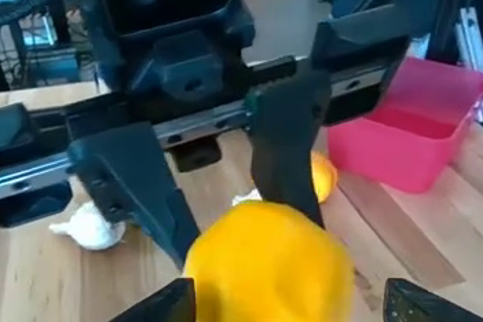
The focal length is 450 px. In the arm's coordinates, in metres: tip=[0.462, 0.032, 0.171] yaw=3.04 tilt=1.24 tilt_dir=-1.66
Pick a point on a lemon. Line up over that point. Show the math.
Lemon: at (270, 296)
Going straight down, the gripper lands at: (295, 311)
Gap right in the image ≈ -0.006 m
Gap up in the image ≈ 0.000 m
Image right, in the arm's axes = (cos(yaw), sin(yaw)) = (cos(3.04), sin(3.04)) = (-0.995, 0.101)
Image up, in the arm's axes = (-sin(yaw), cos(yaw)) = (-0.101, -0.995)
Move = gap right · image right + gap up · image up = -0.006 · (-0.995, 0.101) + 0.000 · (-0.101, -0.995) = (0.006, -0.001) m
New position = tip + move = (0.462, 0.032) + (0.006, -0.001) = (0.468, 0.031) m
Distance to move = √(0.006² + (-0.001)²) = 0.006 m
Lined up already (within 0.02 m)? 0.006 < 0.02, so yes
